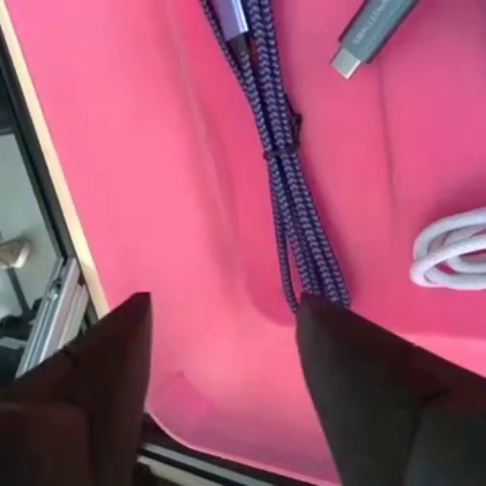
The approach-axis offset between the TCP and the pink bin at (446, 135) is 3.8 cm.
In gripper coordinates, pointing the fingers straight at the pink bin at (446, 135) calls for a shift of 6.6 cm to the right and 3.9 cm up.
